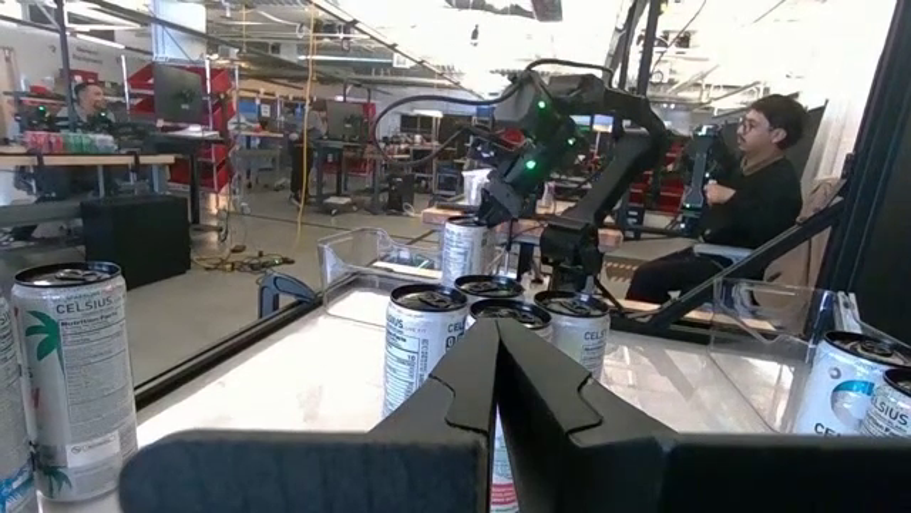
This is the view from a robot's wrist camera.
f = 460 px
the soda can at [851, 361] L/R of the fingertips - Right.
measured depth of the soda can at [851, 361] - 288mm.
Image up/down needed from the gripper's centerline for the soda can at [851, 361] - Down.
